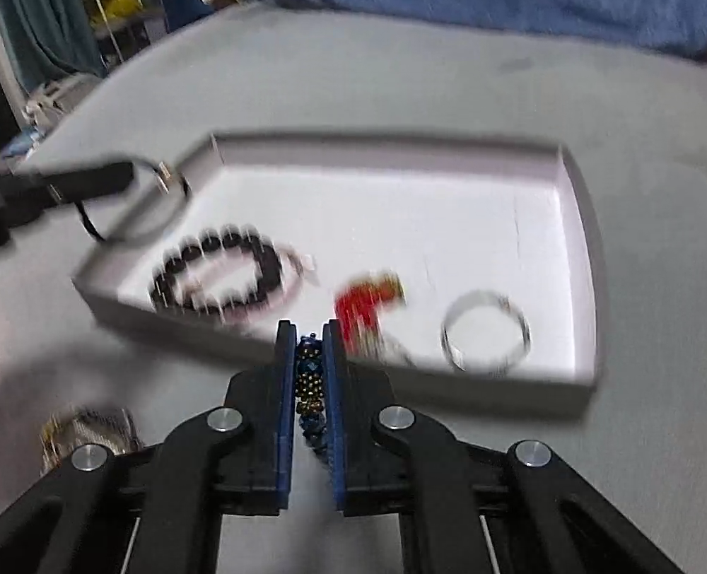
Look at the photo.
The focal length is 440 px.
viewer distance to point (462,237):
27.1 cm
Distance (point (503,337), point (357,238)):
11.6 cm
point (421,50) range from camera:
56.6 cm
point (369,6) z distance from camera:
76.7 cm
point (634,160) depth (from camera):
32.1 cm
